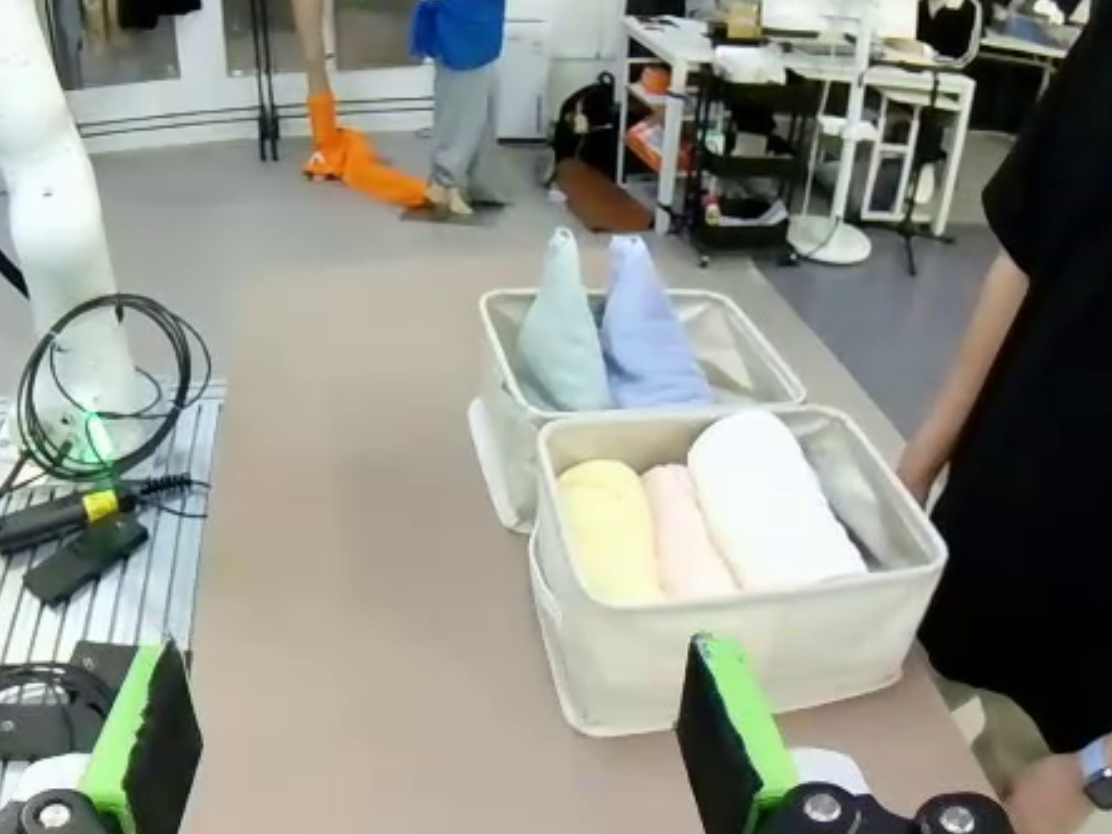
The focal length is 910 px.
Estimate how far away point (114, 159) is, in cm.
423.7
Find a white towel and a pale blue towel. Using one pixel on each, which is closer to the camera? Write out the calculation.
White towel: pixel (779, 533), depth ~ 62.9 cm
Pale blue towel: pixel (561, 352), depth ~ 87.5 cm
Depths: 62.9 < 87.5
Closer: white towel
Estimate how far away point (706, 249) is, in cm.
342.7
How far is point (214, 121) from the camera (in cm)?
417.5
